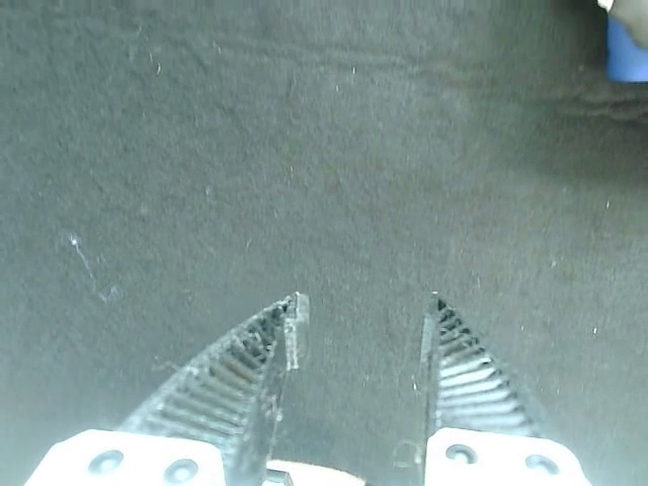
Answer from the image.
Operator: Estimate how far from the lens pixel (329,459) is. [inches] Number only.
Robot: 9.3
Operator: Estimate how far from the lens pixel (379,374) is. [inches] Number only.
Robot: 9.1
Operator: Estimate how far from the lens pixel (339,118) is. [inches] Number only.
Robot: 8.6
Operator: Estimate how far from the lens pixel (245,343) is. [inches] Number only.
Robot: 4.4
